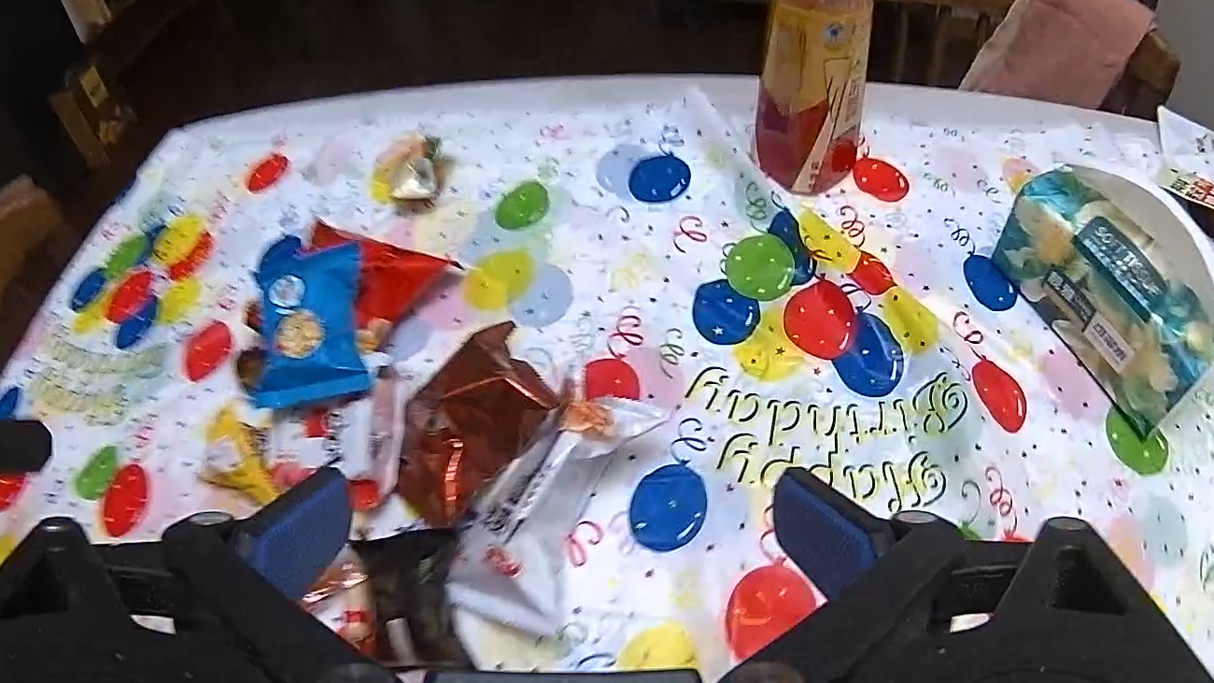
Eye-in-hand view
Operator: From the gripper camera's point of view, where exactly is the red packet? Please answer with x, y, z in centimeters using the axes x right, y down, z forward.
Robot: (-9.8, -2.2, 40.0)
